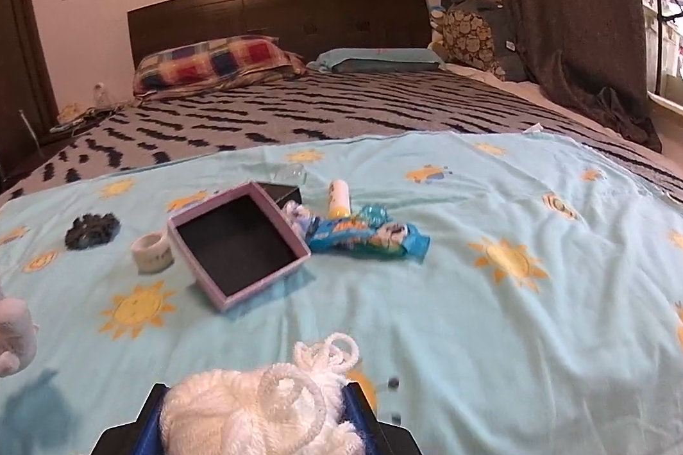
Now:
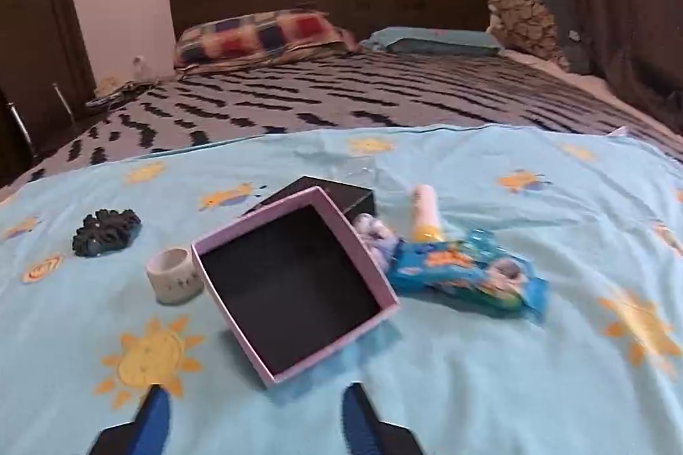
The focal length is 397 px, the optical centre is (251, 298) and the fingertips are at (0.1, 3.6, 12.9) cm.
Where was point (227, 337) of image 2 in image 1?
[193, 288]
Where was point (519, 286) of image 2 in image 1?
[401, 238]
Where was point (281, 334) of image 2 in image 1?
[230, 276]
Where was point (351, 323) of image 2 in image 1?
[277, 267]
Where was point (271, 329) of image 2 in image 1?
[224, 274]
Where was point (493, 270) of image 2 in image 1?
[381, 230]
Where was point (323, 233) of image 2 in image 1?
[257, 213]
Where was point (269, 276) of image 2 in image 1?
[221, 242]
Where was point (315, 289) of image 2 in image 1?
[253, 249]
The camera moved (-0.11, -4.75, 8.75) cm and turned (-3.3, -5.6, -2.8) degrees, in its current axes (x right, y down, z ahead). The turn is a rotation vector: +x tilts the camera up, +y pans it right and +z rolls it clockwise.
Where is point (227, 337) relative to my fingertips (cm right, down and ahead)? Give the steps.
Match in image 1: (193, 288)
Lens distortion: small
Without the rotation = (193, 288) rotated by (3.3, 5.6, 2.8) degrees = (233, 263)
Parallax in y = 263 - 337 = -74 px
Pixels from centre = 263 - 298 = -35 px
Depth = (focal length · move down - pixels from centre · move ahead) / parallax = (397 · (-4.75) - (-35) · 8.75) / (-74) = (-1885.75 - (-306.25)) / (-74) = -1579.5 / (-74) = 21.3 cm
Right of the camera = (x - centre x) · depth / focal length = (227 - 251) · 21.3 / 397 = -1.3 cm
Down from the camera = (y - centre y) · depth / focal length = (337 - 298) · 21.3 / 397 = 2.1 cm
From the fingertips = (right, down, depth) - fingertips = (-1.3, 2.1, 21.3) - (0.1, 3.6, 12.9) = (-1.4, -1.5, 8.4) cm
Between the fingers? no
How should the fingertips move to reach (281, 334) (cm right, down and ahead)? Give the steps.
Match in image 1: (230, 276)
Lens distortion: small
Without the rotation = (230, 276) rotated by (3.3, 5.6, 2.8) degrees = (270, 253)
Parallax in y = 253 - 334 = -81 px
Pixels from centre = 253 - 298 = -45 px
Depth = (focal length · move down - pixels from centre · move ahead) / parallax = (397 · (-4.75) - (-45) · 8.75) / (-81) = (-1885.75 - (-393.75)) / (-81) = -1492 / (-81) = 18.4 cm
Right of the camera = (x - centre x) · depth / focal length = (281 - 251) · 18.4 / 397 = 1.4 cm
Down from the camera = (y - centre y) · depth / focal length = (334 - 298) · 18.4 / 397 = 1.7 cm
From the fingertips = (right, down, depth) - fingertips = (1.4, 1.7, 18.4) - (0.1, 3.6, 12.9) = (1.3, -1.9, 5.5) cm
Between the fingers? no
